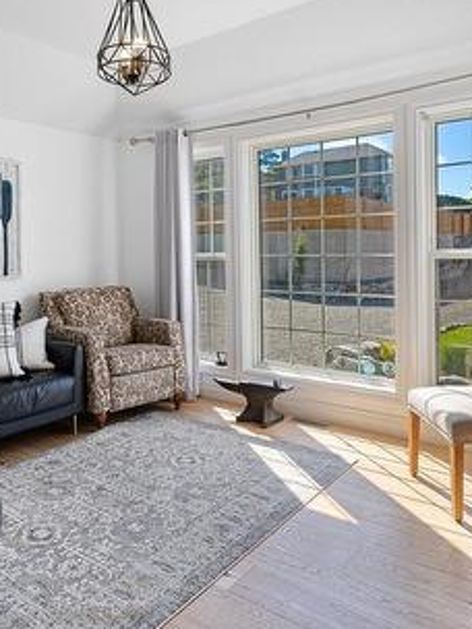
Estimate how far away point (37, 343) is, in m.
3.49
